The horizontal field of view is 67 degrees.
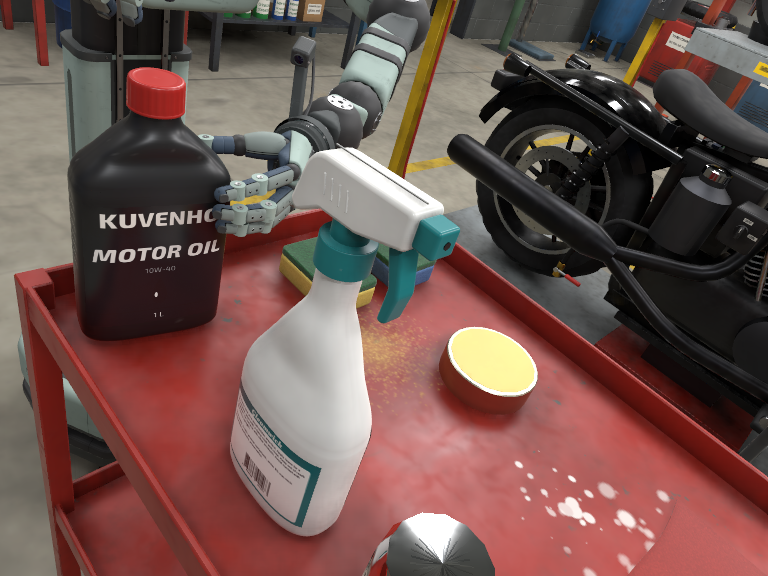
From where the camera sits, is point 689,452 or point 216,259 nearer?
point 216,259

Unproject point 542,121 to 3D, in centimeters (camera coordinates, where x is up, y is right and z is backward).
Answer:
(53.4, 50.8, -184.8)

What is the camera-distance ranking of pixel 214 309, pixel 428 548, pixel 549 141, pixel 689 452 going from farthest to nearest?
pixel 549 141
pixel 689 452
pixel 214 309
pixel 428 548

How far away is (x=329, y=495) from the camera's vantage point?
14.84 inches

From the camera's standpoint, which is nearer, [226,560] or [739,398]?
[226,560]

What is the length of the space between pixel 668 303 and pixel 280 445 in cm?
158.2

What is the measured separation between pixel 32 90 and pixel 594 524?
9.694ft

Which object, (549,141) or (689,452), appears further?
(549,141)

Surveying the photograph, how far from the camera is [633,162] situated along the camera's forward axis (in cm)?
163.9

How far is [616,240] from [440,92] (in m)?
2.739

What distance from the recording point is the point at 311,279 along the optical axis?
0.600m

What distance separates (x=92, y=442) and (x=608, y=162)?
1557 millimetres

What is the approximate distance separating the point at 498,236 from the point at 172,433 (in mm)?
1749

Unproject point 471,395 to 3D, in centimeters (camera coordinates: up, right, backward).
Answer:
(-10.2, 8.3, -54.7)

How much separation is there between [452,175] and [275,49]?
1750mm

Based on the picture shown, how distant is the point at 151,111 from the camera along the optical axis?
0.399 m

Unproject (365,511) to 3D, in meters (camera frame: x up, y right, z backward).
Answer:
(-0.170, -0.014, -0.439)

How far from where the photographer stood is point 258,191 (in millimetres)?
460

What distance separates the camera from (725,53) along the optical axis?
284.4cm

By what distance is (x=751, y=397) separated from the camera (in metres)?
1.573

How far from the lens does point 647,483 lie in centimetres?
53.8

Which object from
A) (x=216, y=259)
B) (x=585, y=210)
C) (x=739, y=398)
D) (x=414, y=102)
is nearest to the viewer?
(x=216, y=259)

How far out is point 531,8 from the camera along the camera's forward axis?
596.3cm
